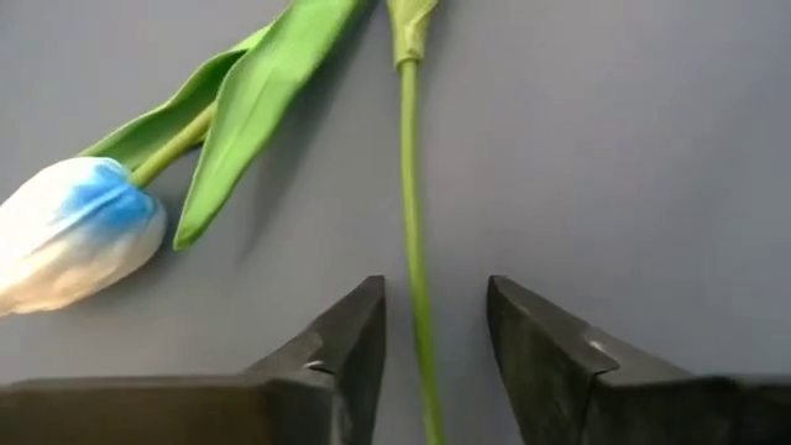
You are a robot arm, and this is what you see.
**Question:** As the camera sees it, on which side, left or right, is the green stem @ (x=412, y=235) free to be touched without a sideways swipe also catching the white tulip @ (x=74, y=235)?
1) right
2) left
**Answer:** 1

**Question:** Explaining to a person looking back at the camera: is the green stem @ (x=412, y=235) on their left or right relative to the white tulip @ (x=74, y=235)?
1) right
2) left
**Answer:** 2

